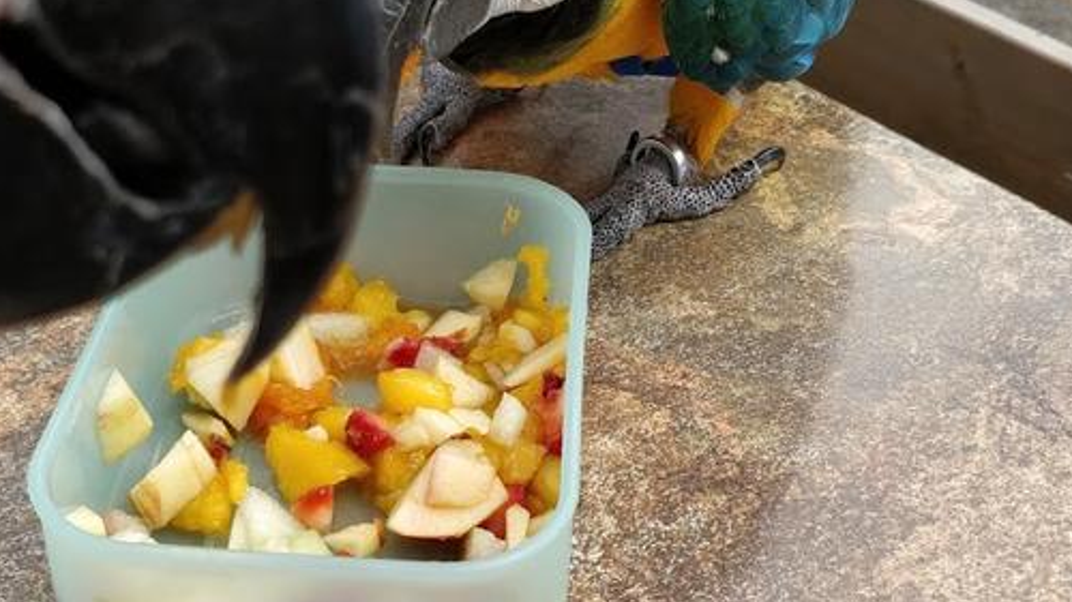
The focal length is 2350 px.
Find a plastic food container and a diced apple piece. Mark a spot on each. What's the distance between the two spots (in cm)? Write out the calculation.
Plastic food container: pixel (303, 598), depth ~ 55.9 cm
Diced apple piece: pixel (449, 483), depth ~ 60.2 cm
Gap across the image ~ 4.3 cm
Depth gap = 60.2 - 55.9 = 4.3 cm
Total distance = sqrt(gap across the image**2 + depth gap**2) = sqrt(4.3**2 + 4.3**2) = 6.1 cm
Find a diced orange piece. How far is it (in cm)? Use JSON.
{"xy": [307, 461], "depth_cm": 62.0}
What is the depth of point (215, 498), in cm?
61.4
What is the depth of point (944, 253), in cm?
72.9
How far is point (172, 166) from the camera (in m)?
0.407
